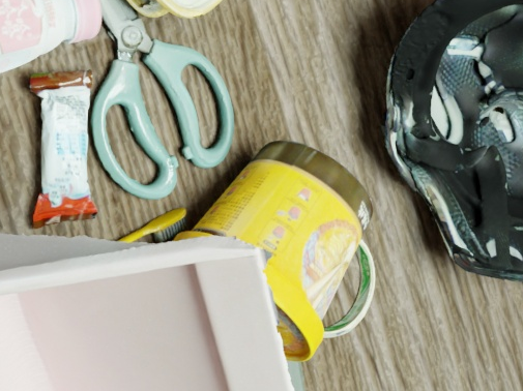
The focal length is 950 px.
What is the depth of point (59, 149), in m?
0.62
